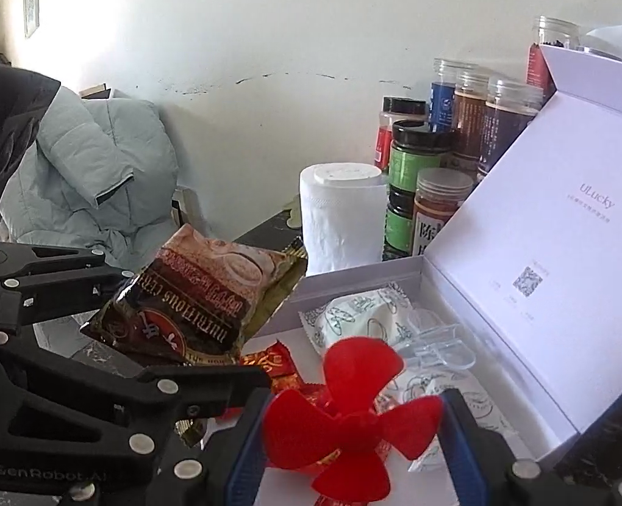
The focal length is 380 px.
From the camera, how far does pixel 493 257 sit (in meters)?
0.283

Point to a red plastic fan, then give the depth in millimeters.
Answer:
(359, 414), 99 millimeters

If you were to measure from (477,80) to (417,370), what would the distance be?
0.316 metres

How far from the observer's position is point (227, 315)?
14.9cm

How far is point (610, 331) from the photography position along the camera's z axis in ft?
0.581

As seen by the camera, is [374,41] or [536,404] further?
[374,41]

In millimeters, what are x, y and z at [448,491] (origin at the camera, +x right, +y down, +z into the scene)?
(88, 157, 199)

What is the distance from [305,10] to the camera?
533 millimetres

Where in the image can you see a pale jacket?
(109, 163)

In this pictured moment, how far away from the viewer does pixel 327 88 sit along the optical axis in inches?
22.77

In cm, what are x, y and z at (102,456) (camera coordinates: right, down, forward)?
(-5.3, 4.7, 7.2)

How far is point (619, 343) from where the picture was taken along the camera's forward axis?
168mm

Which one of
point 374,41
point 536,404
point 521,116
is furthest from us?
point 374,41

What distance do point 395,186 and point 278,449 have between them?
1.204 ft

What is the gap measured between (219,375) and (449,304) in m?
0.245

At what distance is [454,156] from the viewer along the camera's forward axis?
0.400 metres

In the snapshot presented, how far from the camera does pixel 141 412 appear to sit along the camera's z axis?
97 millimetres

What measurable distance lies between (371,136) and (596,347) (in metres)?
0.464

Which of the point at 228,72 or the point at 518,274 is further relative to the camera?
the point at 228,72
